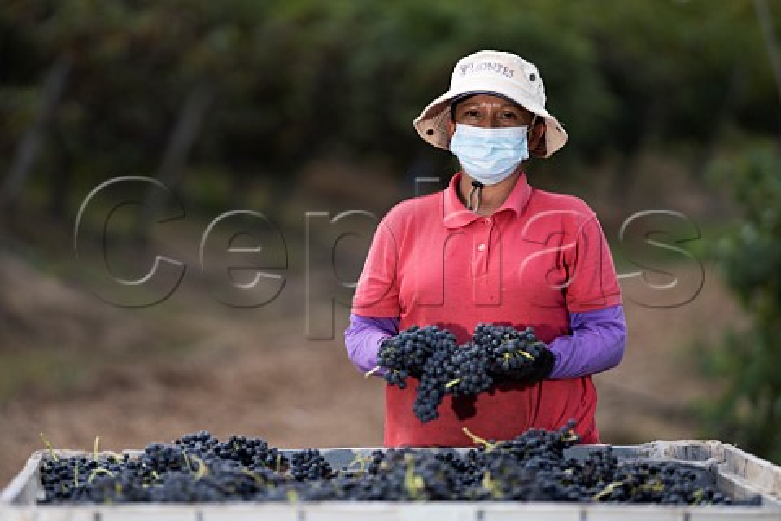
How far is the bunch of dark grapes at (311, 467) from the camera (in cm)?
660.4
